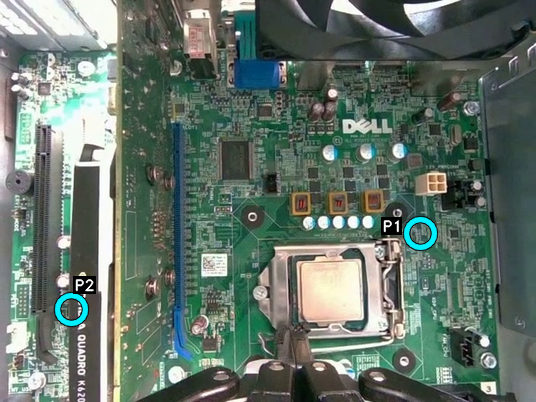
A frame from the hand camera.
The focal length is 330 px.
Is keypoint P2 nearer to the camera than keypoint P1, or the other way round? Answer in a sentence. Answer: The closer one is keypoint P2.
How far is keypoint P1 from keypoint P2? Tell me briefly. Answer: approx 0.160 m
